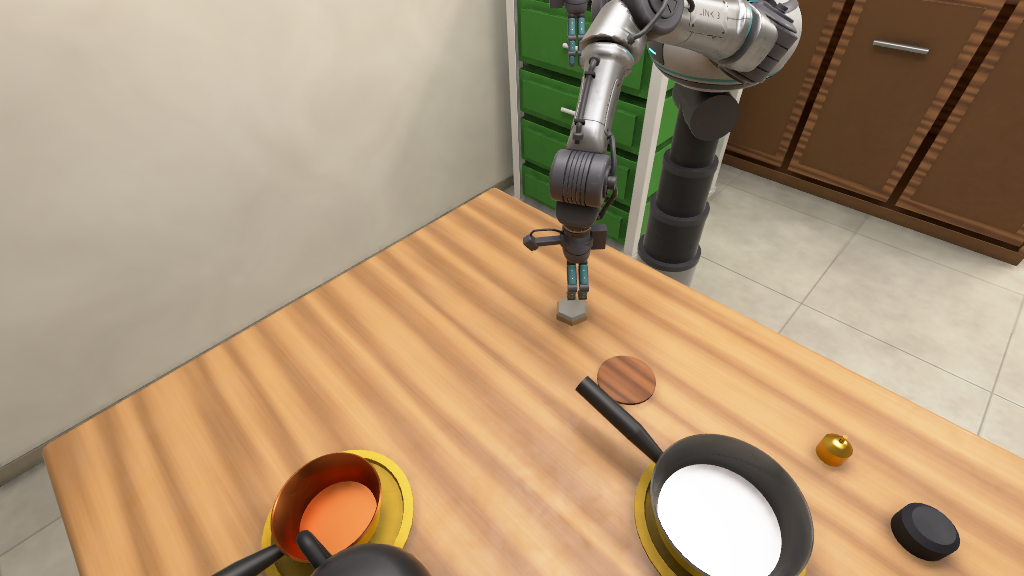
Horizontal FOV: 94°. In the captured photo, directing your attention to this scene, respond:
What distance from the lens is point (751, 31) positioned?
2.114ft

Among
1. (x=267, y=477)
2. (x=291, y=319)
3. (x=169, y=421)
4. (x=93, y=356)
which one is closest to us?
(x=267, y=477)

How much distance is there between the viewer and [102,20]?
3.768 ft

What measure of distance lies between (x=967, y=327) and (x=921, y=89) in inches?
36.24

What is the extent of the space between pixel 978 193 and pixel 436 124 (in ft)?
7.169

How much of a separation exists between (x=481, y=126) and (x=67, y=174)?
1.464 metres

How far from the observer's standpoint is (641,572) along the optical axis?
47.3 cm

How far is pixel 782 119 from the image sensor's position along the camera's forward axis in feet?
7.427

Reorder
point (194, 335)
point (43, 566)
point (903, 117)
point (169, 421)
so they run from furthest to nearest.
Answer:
point (903, 117) > point (194, 335) > point (43, 566) > point (169, 421)

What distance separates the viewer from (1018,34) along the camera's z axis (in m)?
1.608

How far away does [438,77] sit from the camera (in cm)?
190.9

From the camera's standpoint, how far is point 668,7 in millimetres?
552

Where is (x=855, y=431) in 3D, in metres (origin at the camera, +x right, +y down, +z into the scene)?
(0.408, 0.171, 0.571)

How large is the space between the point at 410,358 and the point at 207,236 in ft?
4.100

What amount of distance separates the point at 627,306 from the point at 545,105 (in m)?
1.447

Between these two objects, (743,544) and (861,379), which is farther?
(861,379)

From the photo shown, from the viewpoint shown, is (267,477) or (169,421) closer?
(267,477)

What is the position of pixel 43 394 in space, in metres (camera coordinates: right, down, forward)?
(-1.398, 0.318, 1.432)

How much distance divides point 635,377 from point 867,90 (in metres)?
2.090

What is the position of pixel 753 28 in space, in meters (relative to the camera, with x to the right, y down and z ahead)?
(0.323, -0.347, 0.642)

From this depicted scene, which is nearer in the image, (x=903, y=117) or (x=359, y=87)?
(x=359, y=87)

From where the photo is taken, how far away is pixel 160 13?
1218 millimetres

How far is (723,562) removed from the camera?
0.472m
